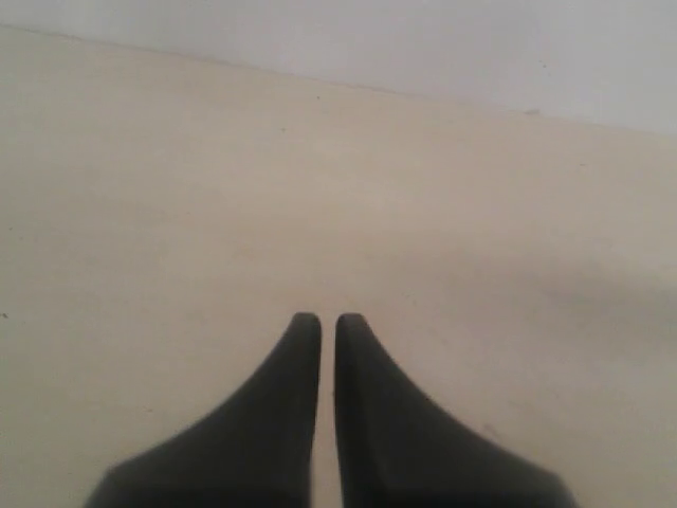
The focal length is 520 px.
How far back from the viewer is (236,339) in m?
0.327

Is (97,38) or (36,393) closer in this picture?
(36,393)

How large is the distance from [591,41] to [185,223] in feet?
1.759

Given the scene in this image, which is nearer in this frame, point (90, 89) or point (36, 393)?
point (36, 393)

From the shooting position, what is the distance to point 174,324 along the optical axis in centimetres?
32.9

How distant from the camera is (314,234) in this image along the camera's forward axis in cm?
42.2

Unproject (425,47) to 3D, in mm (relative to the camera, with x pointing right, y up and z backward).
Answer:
(107, 220, -626)

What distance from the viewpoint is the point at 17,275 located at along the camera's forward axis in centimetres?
34.0

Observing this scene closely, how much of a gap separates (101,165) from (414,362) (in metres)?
0.308

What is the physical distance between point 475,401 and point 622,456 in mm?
88

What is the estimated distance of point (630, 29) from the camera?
0.631 meters

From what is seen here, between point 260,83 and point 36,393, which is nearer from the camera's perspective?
point 36,393

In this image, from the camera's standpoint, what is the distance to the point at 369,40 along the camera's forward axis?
0.613 m

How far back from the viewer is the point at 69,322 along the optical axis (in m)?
0.318

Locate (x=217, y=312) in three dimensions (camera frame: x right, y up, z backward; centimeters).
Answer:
(-7.8, -5.4, -34.1)

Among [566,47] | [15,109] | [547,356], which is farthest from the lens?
[566,47]

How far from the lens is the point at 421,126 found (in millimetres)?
613

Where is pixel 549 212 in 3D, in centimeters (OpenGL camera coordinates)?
(20.8, 1.8, -51.0)

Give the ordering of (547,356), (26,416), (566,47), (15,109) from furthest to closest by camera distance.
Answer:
(566,47) > (15,109) > (547,356) > (26,416)

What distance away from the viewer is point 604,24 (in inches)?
24.67

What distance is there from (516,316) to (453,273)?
0.057 meters

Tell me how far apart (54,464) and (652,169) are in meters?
0.657

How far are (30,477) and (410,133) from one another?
0.473 meters
